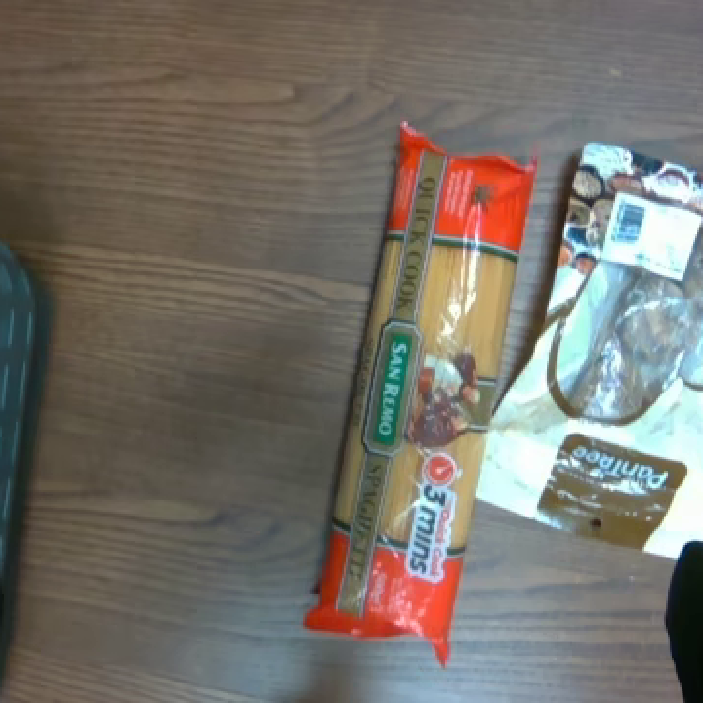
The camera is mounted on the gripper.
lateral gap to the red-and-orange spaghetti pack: 5.7 cm to the right
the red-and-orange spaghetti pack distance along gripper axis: 24.9 cm
